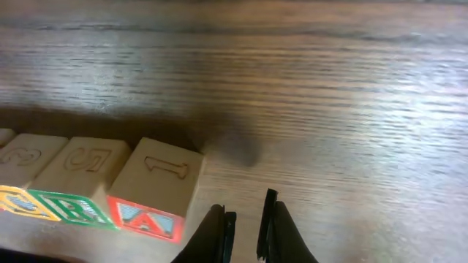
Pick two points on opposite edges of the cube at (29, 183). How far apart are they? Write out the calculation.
Actual size ≈ 3.9 cm
Edges: (26, 215), (35, 134)
Apparent size = √((35 - 26)² + (215 - 134)²) = 81 px
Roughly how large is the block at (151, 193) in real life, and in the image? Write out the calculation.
Actual size ≈ 4.0 cm
Edges: (140, 232), (166, 144)
Apparent size = √((166 - 140)² + (232 - 144)²) = 92 px
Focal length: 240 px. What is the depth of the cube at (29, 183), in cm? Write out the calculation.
Distance = focal length × actual size / apparent size = 240 × 3.9 / 81 = 11.6 cm
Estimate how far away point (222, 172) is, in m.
0.114
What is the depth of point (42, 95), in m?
0.100
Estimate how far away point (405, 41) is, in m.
0.061
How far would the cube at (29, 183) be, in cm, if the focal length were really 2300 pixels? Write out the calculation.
Distance = focal length × actual size / apparent size = 2300 × 3.9 / 81 = 110.7 cm
